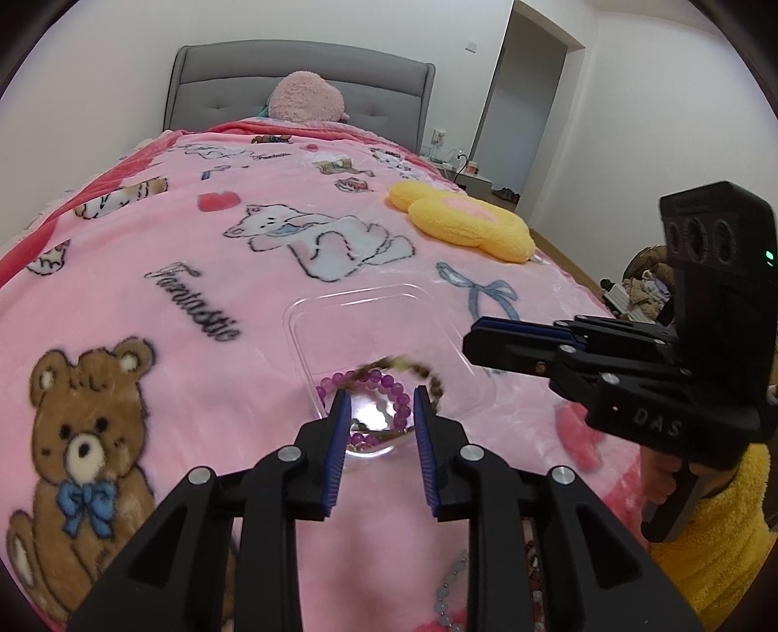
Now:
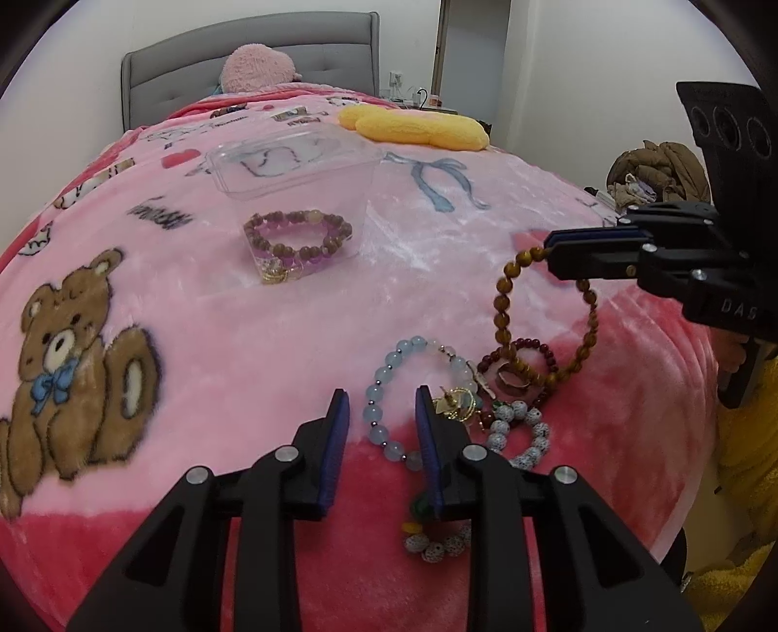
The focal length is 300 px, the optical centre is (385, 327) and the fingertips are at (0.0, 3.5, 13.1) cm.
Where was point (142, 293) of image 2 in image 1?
[189, 438]
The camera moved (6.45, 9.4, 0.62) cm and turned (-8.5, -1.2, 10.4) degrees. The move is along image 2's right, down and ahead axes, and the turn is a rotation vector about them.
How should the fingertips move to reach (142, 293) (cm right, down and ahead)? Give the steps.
In image 1: (189, 438)
Lens distortion: too large to triangulate
Depth ≈ 16.1 cm
Right of the camera ≈ -17.4 cm
Down from the camera ≈ -2.4 cm
Offset = (right, down, depth) - fingertips = (-17.4, -2.4, 16.1) - (0.0, 3.5, 13.1) = (-17.4, -5.9, 3.0) cm
Between the fingers? no
